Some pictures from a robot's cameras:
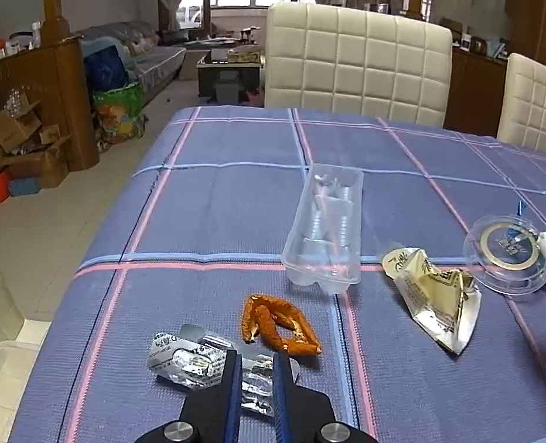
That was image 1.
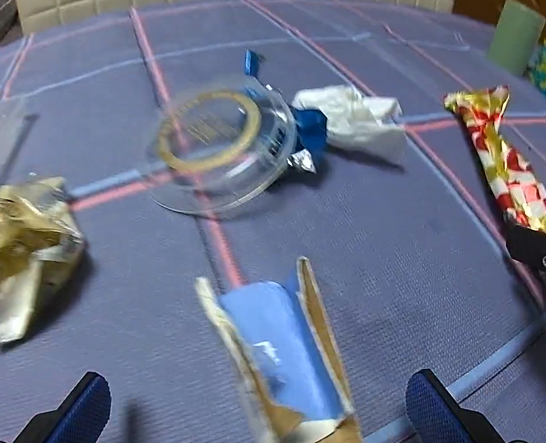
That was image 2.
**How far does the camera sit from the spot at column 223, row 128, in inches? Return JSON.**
{"value_in": 7.2}

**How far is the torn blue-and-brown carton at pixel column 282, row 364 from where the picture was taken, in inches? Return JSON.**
{"value_in": 5.1}

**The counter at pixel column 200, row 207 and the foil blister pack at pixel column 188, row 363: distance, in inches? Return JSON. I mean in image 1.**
{"value_in": 7.3}

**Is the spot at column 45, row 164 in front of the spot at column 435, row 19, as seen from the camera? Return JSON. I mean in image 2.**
{"value": true}

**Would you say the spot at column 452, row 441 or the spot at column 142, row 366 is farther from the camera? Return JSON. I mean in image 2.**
{"value": "spot at column 142, row 366"}

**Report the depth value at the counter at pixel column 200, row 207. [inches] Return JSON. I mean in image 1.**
{"value_in": 13.0}

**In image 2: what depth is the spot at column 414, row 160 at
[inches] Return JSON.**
{"value_in": 9.0}

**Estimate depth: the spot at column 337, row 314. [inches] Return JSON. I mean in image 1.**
{"value_in": 9.1}

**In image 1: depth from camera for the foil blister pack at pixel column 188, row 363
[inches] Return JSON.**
{"value_in": 6.6}

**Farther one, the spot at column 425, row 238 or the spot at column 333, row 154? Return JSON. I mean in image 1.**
{"value": "spot at column 333, row 154"}

